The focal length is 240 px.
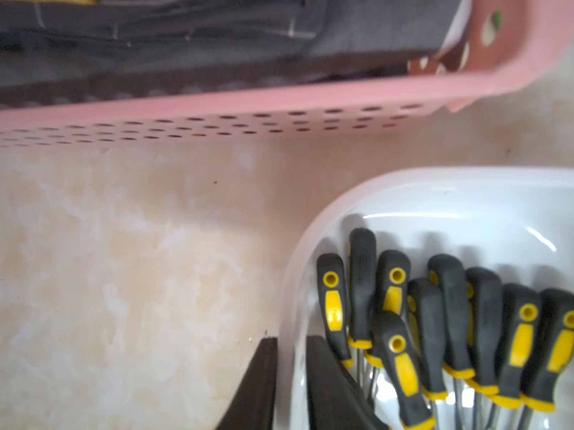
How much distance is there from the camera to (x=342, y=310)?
0.133 meters

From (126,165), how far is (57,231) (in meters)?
0.075

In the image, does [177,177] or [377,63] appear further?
[177,177]

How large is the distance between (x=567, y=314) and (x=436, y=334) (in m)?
0.062

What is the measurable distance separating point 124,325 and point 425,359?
0.655 ft

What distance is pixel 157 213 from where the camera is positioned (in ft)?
0.554

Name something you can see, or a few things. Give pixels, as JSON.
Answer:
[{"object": "shallow white plastic storage box", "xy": [463, 186]}]

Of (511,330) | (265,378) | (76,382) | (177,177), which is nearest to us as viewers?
(265,378)

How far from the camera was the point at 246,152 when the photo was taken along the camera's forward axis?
157mm

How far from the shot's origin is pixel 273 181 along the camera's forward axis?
0.155 meters

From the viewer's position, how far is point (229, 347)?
6.56 inches

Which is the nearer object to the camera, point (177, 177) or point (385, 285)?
point (385, 285)

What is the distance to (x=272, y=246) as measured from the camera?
0.518 ft

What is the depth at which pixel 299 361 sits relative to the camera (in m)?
0.090

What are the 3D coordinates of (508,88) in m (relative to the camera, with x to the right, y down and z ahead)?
(0.058, -0.031, 0.063)

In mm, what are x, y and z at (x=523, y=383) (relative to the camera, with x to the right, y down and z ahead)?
(125, 83, 127)

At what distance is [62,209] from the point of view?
0.594 feet

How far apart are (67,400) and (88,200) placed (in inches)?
5.84
